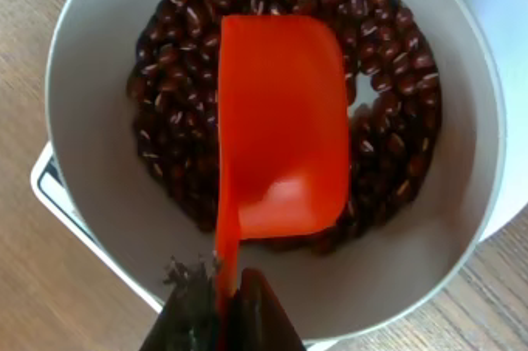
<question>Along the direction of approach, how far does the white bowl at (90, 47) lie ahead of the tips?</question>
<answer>I'd say 6.8 centimeters.</answer>
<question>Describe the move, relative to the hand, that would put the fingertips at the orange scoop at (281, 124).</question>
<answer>I'd say 1.1 centimeters to the right, 2.2 centimeters up and 2.6 centimeters forward.</answer>
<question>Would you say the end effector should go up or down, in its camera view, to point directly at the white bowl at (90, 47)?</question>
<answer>Nudge it up.</answer>
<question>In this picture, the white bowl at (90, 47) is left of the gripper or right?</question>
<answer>Left, that's it.</answer>
